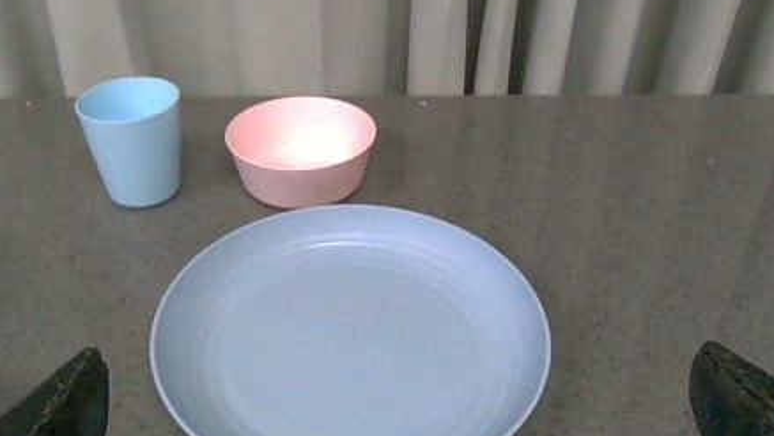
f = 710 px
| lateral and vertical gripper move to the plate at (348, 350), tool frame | Left 0.4 cm; down 20.5 cm. |
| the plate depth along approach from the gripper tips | 23.5 cm. |
